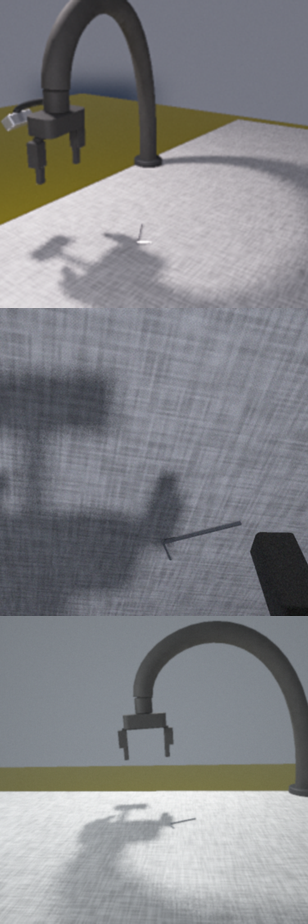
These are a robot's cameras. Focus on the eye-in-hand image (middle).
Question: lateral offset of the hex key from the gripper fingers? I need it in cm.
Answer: right 6.3 cm

